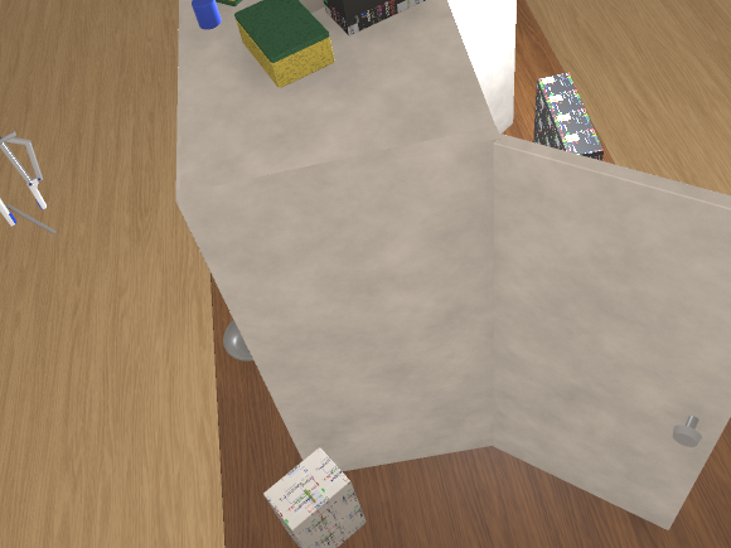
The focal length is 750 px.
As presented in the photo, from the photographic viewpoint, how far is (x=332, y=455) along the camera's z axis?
1119 millimetres

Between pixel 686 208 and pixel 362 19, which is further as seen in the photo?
pixel 362 19

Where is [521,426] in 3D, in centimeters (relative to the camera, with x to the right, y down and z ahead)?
(21.4, 21.1, 105.7)

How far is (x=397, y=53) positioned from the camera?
0.761 meters

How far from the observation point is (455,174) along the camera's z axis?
0.694 metres

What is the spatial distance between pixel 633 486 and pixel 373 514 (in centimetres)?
36.4

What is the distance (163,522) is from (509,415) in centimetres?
116.9

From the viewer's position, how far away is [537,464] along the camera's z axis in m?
1.123

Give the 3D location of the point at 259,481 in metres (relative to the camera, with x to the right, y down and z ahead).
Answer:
(-0.168, 0.329, 1.175)

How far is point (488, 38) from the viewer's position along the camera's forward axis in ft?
4.430

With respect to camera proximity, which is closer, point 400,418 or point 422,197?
point 422,197

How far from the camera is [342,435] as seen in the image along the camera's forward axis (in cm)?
107.2

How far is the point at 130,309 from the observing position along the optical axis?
230.2 centimetres

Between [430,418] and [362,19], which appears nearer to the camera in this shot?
[362,19]

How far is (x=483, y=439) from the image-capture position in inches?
44.97

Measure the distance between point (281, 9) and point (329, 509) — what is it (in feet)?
2.068

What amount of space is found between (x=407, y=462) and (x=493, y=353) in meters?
0.303
